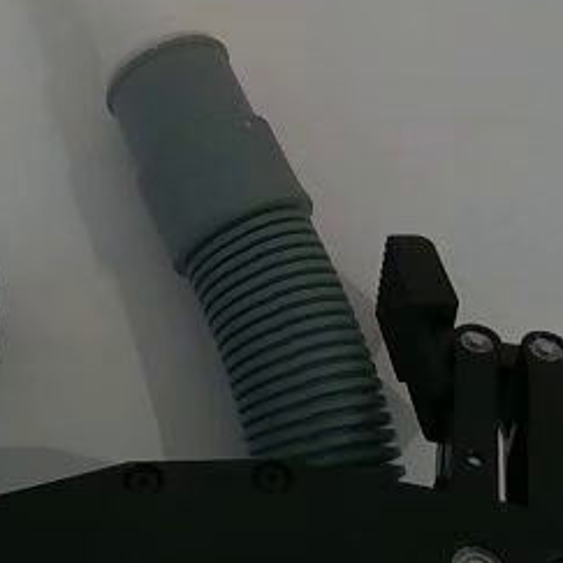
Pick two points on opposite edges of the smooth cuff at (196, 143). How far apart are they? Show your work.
Real size: about 2.4 cm
Endpoints: (136, 171), (258, 116)
Size in pixels = sqrt((258 - 136)^2 + (171 - 116)^2) = 134 px
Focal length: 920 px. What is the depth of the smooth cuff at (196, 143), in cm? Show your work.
Distance from the camera = focal length * real size / size in pixels = 920 * 2.4 / 134 = 16.5 cm
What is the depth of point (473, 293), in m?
0.173
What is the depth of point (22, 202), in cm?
17.6
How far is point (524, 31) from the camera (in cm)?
20.6
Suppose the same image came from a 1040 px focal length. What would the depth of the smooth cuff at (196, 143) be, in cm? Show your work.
Distance from the camera = focal length * real size / size in pixels = 1040 * 2.4 / 134 = 18.6 cm
